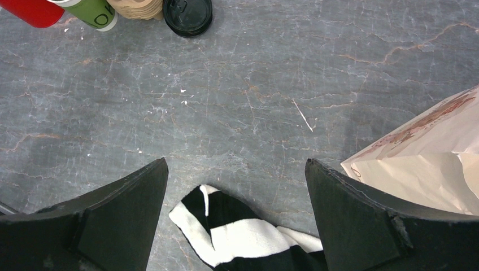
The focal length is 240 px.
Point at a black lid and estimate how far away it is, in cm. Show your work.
Location: (187, 13)
Endpoints: (164, 18), (212, 18)
Apparent span = 212 - 164 = 48 px
Actual span ≈ 9.0 cm
Depth = focal length * actual span / apparent span = 240 * 9.0 / 48 = 45.0 cm
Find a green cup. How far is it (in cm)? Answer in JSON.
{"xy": [94, 11], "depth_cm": 44.1}
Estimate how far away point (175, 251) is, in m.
0.432
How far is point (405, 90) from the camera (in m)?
0.420
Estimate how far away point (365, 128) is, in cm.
42.0
